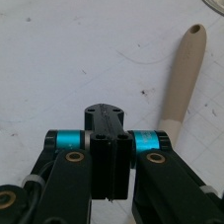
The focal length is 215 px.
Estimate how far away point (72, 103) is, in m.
0.184
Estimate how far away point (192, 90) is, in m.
0.184
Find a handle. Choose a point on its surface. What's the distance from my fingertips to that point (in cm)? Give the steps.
Where the fingertips would meet: at (99, 126), depth ≈ 11.4 cm
Handle: at (183, 77), depth ≈ 18.4 cm
Forward = object depth - fingertip depth = 18.4 - 11.4 = 7.0 cm
Right of the fingertips ≈ 7.9 cm
Down from the fingertips ≈ -3.8 cm
Straight-line distance = √(forward² + right² + down²) = √(7.0² + 7.9² + (-3.8)²) = 11.2 cm
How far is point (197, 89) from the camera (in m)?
0.188
